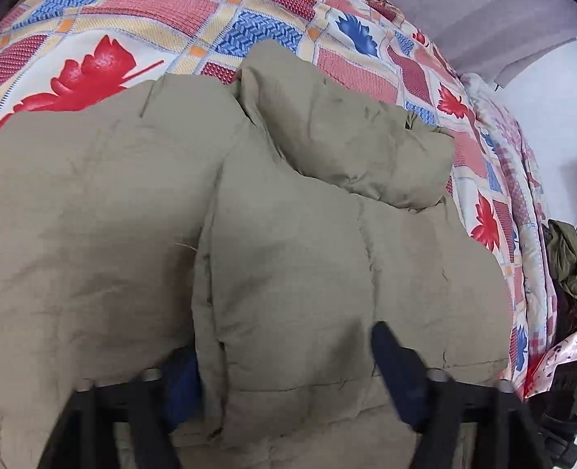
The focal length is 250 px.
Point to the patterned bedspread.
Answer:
(99, 68)

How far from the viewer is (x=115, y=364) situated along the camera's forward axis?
0.259ft

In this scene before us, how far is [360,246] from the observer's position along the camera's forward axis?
0.153 meters

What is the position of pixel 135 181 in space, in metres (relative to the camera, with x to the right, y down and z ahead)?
(-0.074, -0.027, 0.105)

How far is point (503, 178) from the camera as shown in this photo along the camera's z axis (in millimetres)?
507

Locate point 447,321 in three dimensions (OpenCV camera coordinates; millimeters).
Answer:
(138, 73, 178)

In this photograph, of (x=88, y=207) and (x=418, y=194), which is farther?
(x=418, y=194)

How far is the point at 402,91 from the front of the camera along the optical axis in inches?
13.47

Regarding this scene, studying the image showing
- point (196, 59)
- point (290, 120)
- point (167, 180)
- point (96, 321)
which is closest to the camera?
point (96, 321)

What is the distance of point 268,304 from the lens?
0.105m

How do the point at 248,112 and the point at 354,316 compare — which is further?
the point at 248,112

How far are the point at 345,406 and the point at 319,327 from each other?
0.185 ft

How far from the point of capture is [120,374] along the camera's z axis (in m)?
0.079

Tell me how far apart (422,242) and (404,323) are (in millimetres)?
74

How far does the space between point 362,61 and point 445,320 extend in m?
0.361

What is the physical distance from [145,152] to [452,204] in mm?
307

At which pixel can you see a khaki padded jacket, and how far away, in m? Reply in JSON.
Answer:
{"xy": [136, 224], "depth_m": 0.100}

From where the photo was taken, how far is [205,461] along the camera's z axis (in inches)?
3.34

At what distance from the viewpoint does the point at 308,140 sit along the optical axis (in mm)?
164
